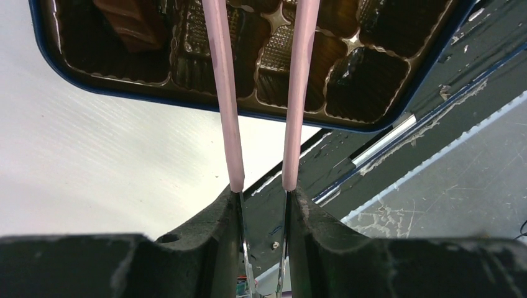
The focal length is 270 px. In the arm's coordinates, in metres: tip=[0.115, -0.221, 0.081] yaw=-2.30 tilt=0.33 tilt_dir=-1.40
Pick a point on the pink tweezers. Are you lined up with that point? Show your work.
Pink tweezers: pixel (227, 112)
Where the gripper would land: (244, 118)
Offset right in the picture ≈ -0.016 m
Offset up in the picture ≈ 0.055 m
Picture right, in the arm's axes = (cos(yaw), sin(yaw)) = (cos(-2.30), sin(-2.30)) = (-0.666, -0.746)
Picture up, in the arm's axes = (-sin(yaw), cos(yaw)) = (0.746, -0.666)
Move = offset right × picture right + offset up × picture up = -0.016 × (-0.666, -0.746) + 0.055 × (0.746, -0.666) = (0.052, -0.025) m
New position = tip + move = (0.115, -0.221) + (0.052, -0.025) = (0.167, -0.246) m
Distance to move = √(0.052² + (-0.025)²) = 0.058 m
Lined up (within 0.02 m)? 0.058 ≥ 0.02, so no
